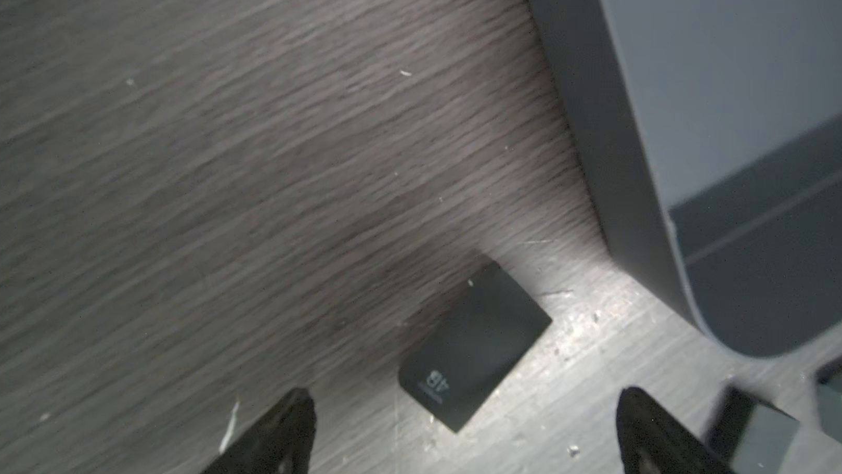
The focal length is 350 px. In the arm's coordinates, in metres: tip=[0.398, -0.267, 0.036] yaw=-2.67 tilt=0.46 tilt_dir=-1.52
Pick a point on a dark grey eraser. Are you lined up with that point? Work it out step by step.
Dark grey eraser: pixel (753, 432)
Where the gripper would land: (452, 387)
Error right in the image: about 0.116 m
Error up in the image: about -0.029 m
Image right, in the arm's axes = (cos(yaw), sin(yaw)) = (cos(-2.67), sin(-2.67)) = (-0.891, -0.454)
Image up, in the arm's axes = (-sin(yaw), cos(yaw)) = (0.454, -0.891)
Move = error right * image right + error up * image up = 0.116 * (-0.891, -0.454) + (-0.029) * (0.454, -0.891) = (-0.117, -0.027) m
Goal = tip + move = (0.398, -0.267) + (-0.117, -0.027) = (0.281, -0.294) m
Distance to move = sqrt((-0.117)^2 + (-0.027)^2) = 0.120 m
Lined up (within 0.02 m)? 0.120 >= 0.02, so no
